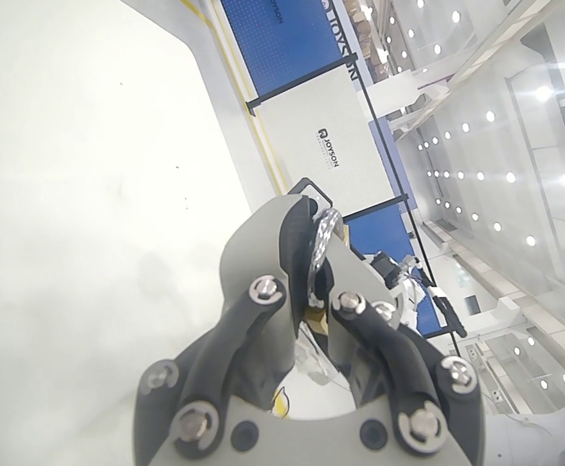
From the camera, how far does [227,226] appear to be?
0.575m

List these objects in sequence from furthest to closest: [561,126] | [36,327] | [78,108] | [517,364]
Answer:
[517,364]
[561,126]
[78,108]
[36,327]

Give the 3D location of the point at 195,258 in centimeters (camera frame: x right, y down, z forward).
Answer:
(-12.2, 3.5, 45.4)

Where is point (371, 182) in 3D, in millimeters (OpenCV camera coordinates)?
(882, -500, 2982)

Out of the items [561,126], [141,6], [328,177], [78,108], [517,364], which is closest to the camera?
[78,108]

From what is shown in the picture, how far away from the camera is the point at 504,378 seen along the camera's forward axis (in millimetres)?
4780

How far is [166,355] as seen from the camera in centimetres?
35.0

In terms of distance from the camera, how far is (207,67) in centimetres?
254.1

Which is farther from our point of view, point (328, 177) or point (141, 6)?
point (328, 177)

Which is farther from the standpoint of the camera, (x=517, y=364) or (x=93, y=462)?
(x=517, y=364)

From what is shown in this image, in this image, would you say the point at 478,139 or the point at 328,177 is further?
the point at 478,139

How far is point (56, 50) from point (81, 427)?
0.361 meters

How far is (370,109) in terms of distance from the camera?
286.6cm

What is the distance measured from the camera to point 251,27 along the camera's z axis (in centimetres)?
295.8

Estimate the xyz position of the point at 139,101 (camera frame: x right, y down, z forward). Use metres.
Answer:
(-0.198, -0.182, 0.439)

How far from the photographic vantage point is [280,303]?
91mm

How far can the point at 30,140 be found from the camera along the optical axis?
0.915 feet

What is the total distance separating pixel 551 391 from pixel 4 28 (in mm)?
6507

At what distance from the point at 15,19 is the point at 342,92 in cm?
293.3

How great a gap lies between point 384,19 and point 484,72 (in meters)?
2.381

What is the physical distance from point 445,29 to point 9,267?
632.6cm

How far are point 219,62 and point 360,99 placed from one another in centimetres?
137.0

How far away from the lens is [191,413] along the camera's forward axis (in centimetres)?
6.4
